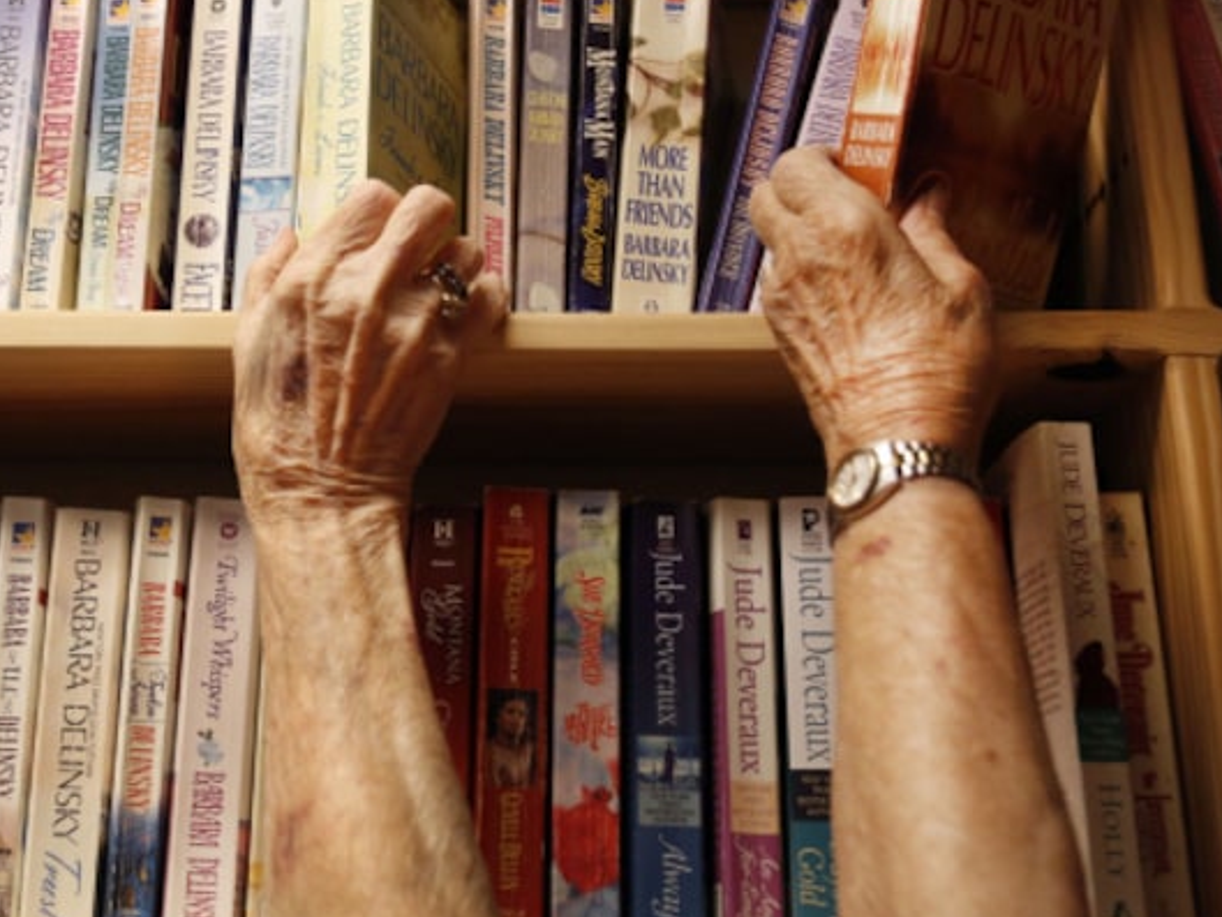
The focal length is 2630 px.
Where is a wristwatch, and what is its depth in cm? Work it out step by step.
Position in the image: (888, 476)
Edge pixels: (825, 497), (962, 453)
Size in the image = sqrt((962 - 825)**2 + (497 - 453)**2) = 144 px
True size ~ 5.1 cm
Depth = focal length * true size / size in the image = 2630 * 5.1 / 144 = 93.1 cm
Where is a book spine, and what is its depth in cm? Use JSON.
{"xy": [585, 717], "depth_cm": 99.1}
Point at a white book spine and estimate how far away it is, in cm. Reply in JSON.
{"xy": [8, 710], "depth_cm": 100.0}
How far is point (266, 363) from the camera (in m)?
0.99
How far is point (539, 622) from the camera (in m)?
1.00
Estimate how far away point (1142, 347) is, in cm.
99.8
